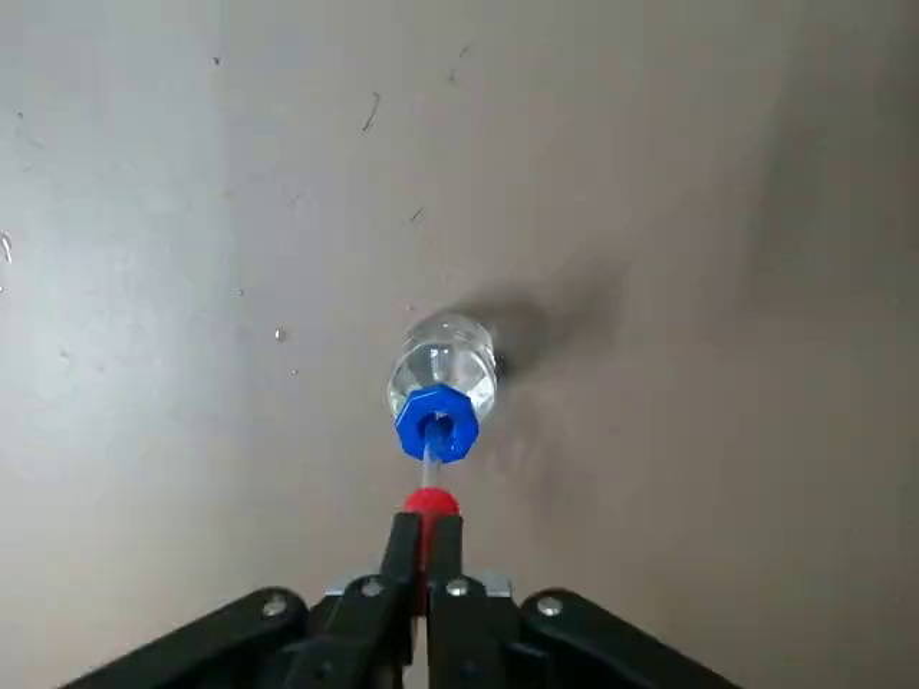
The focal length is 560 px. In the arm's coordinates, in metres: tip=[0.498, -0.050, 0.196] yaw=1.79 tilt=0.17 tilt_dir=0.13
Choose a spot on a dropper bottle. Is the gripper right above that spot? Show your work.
Dropper bottle: pixel (442, 385)
Where the gripper would land: (445, 413)
Gap right in the image ≈ -0.001 m
Gap up in the image ≈ 0.011 m
Image right, in the arm's axes = (cos(yaw), sin(yaw)) = (cos(1.79), sin(1.79)) = (-0.217, 0.976)
Image up, in the arm's axes = (-sin(yaw), cos(yaw)) = (-0.976, -0.217)
Move = gap right · image right + gap up · image up = -0.001 · (-0.217, 0.976) + 0.011 · (-0.976, -0.217) = (-0.011, -0.003) m
Target = tip + move = (0.498, -0.050) + (-0.011, -0.003) = (0.487, -0.053) m
Distance to move = √((-0.011)² + (-0.003)²) = 0.011 m
Lined up (within 0.02 m)? 0.011 < 0.02, so yes
